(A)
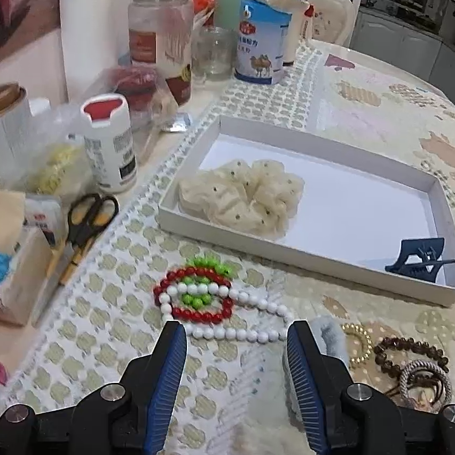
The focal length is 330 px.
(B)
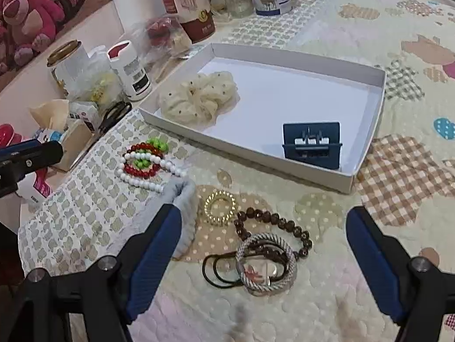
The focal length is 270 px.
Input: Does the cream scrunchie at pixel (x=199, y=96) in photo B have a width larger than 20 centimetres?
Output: No
